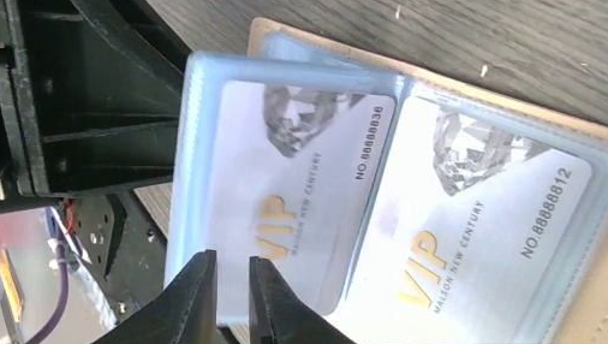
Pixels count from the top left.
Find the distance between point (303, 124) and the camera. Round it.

About 16 cm.

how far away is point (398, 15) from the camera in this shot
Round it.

About 17 cm.

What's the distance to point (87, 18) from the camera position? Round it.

About 15 cm.

